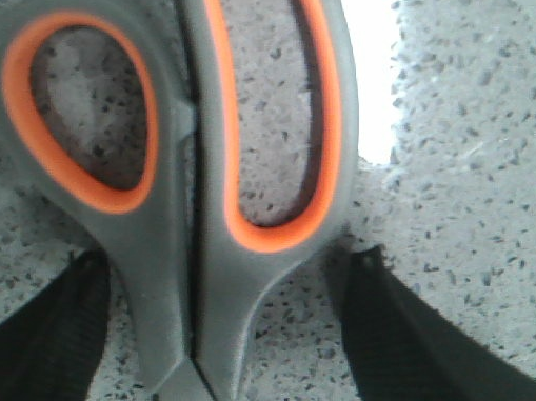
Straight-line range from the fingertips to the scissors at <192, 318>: 0.013 m.
